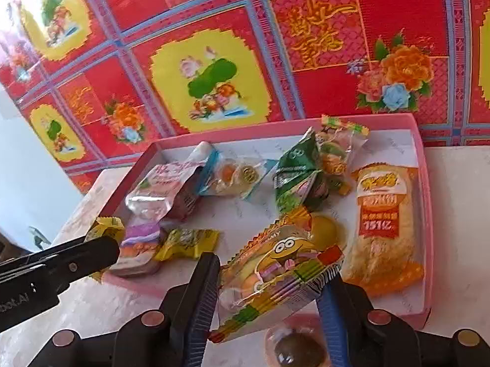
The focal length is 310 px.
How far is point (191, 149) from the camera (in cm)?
32.5
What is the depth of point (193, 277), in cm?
9.8
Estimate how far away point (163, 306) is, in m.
0.082
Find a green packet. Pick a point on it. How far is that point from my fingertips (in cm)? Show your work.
Where the fingertips would meet: at (270, 265), depth ≈ 12.9 cm
Green packet: at (298, 178), depth ≈ 21.5 cm
Ahead = object depth - fingertip depth = 21.5 - 12.9 = 8.6 cm
Right of the fingertips ≈ 2.0 cm
Down from the fingertips ≈ -3.8 cm
Distance = √(ahead² + right² + down²) = √(8.6² + 2.0² + (-3.8)²) = 9.6 cm
